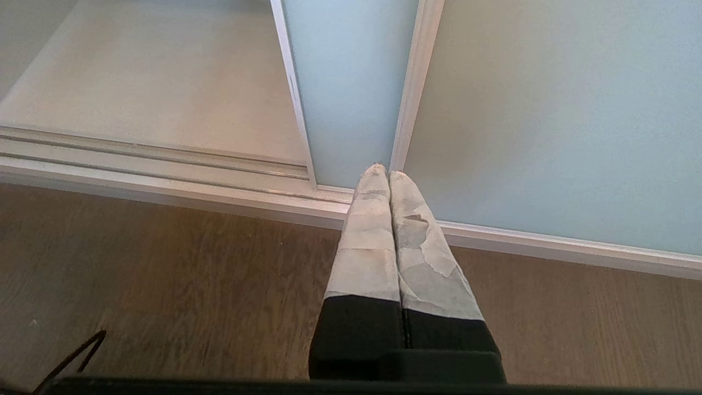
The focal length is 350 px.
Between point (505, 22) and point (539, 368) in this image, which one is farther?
point (539, 368)

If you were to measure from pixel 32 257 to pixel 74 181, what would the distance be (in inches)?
6.88

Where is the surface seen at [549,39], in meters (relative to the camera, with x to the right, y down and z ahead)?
(0.171, -0.138, 0.305)

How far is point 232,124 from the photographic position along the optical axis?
30.95 inches

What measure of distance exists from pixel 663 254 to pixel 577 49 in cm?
59.9

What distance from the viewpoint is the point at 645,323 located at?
0.695m

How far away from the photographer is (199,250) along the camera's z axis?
0.742 m

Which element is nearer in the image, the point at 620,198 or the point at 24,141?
the point at 620,198

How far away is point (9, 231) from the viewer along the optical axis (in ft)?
2.457

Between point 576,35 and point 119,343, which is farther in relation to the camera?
point 119,343

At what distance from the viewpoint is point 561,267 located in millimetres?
740

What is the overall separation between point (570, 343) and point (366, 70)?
65.1 centimetres

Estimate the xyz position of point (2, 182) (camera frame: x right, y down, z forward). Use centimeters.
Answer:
(-80.0, -3.3, 79.6)

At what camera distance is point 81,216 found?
769mm

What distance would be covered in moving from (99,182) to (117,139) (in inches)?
3.99

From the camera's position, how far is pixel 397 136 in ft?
1.514

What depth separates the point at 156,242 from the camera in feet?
2.452

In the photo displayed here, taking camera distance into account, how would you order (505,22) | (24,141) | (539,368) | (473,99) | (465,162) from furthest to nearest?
(24,141) → (539,368) → (465,162) → (473,99) → (505,22)

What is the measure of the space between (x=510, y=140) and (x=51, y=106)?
971mm

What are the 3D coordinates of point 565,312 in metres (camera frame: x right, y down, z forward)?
(0.427, 0.231, 0.702)

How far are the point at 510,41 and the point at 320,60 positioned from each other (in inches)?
8.06

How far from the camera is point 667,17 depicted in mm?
278

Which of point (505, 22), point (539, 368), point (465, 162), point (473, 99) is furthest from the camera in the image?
point (539, 368)
